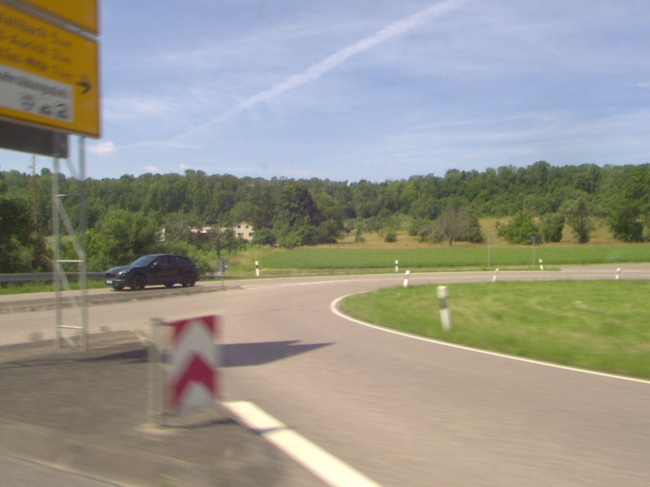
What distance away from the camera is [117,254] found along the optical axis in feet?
150

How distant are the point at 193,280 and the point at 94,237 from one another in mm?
24643

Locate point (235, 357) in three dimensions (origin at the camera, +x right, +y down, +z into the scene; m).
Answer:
(-1.42, 1.74, 8.68)

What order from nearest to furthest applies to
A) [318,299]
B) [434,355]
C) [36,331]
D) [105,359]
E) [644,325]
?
1. [105,359]
2. [434,355]
3. [36,331]
4. [644,325]
5. [318,299]

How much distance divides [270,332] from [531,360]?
535 centimetres

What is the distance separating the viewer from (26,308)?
15.9 metres

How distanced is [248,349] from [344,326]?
4.22 metres

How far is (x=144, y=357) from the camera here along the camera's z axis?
778cm

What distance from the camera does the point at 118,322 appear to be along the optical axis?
525 inches

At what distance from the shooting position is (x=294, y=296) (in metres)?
23.1

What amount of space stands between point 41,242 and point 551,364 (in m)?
36.0

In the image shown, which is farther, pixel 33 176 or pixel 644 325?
pixel 33 176

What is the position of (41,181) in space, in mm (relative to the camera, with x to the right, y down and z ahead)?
(-18721, -3933, 36116)

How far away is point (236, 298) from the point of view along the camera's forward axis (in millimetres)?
21208

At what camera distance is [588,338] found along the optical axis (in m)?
12.4

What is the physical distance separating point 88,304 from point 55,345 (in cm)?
946

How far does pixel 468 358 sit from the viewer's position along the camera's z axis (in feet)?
29.7

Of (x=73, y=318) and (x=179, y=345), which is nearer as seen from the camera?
(x=179, y=345)

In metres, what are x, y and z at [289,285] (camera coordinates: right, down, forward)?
(-1.91, 2.17, 29.66)

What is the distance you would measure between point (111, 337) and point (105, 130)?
3628mm

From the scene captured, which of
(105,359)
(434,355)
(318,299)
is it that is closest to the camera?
(105,359)

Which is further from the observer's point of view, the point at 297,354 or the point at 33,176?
the point at 33,176

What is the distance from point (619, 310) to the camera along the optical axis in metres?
20.0
